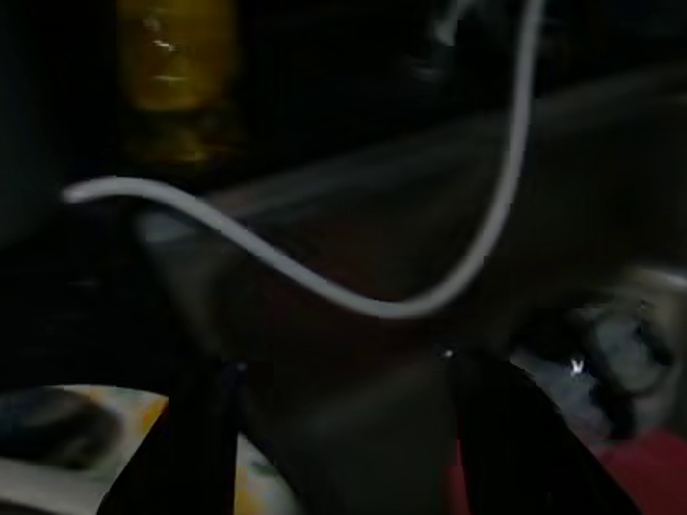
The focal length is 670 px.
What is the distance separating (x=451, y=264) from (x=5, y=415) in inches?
14.01

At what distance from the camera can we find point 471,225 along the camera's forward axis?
0.512 meters

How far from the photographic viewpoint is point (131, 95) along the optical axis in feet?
1.299

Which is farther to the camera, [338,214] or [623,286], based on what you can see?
[623,286]

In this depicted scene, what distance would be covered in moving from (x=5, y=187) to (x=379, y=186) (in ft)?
0.768

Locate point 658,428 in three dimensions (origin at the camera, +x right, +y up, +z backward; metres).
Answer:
(0.234, -0.128, -0.514)

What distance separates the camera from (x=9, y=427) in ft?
0.737

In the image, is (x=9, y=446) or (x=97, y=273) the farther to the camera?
(x=97, y=273)

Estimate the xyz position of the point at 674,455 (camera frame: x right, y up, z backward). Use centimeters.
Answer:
(24.2, -14.5, -50.5)

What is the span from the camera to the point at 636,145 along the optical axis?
1.817 feet

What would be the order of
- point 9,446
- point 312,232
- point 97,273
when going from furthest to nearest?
1. point 312,232
2. point 97,273
3. point 9,446

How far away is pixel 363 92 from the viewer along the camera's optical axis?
490 mm

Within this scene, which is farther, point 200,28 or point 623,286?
point 623,286

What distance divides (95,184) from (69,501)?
224 mm

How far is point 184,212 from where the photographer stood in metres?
0.381

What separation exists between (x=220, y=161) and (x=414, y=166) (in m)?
0.133

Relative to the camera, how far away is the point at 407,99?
1.605 feet

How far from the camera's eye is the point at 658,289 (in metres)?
0.616

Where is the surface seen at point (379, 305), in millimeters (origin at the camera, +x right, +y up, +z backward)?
(23, -32, -441)

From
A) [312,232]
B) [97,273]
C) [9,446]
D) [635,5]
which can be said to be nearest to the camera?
[9,446]

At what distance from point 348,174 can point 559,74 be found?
0.205 metres

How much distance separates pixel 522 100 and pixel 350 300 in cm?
19.0

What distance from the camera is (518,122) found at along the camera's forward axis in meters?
0.485
